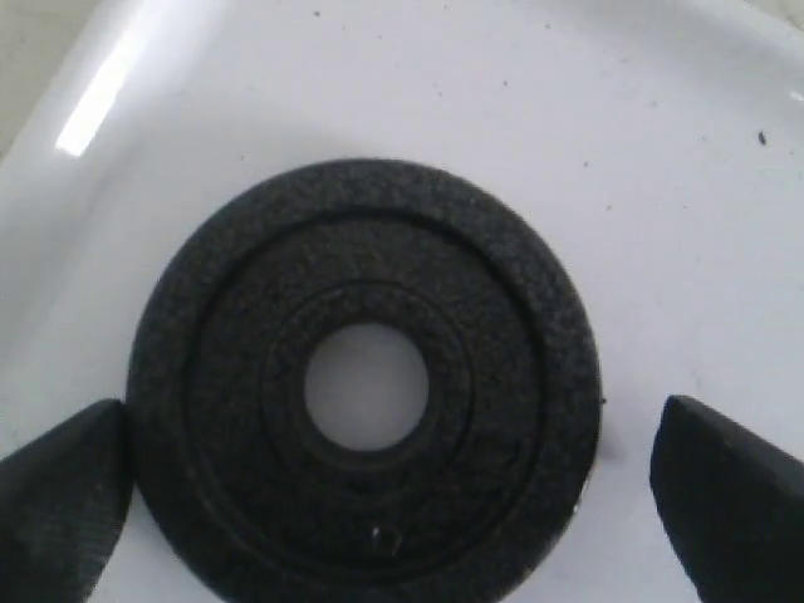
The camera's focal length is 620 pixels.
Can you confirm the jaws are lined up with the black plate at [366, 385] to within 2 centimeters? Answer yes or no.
yes

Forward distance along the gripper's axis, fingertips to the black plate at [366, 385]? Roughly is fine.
about 0.01 meters

